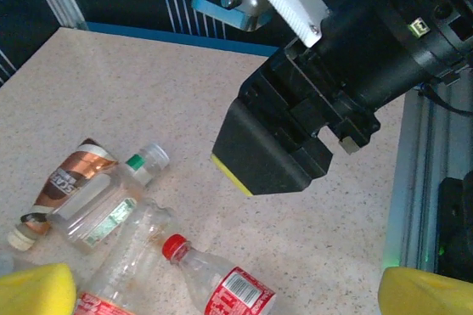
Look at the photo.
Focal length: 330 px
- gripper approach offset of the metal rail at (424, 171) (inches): 12.4
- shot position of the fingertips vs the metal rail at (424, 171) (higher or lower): lower
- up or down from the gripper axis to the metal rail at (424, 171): down
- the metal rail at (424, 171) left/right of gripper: right
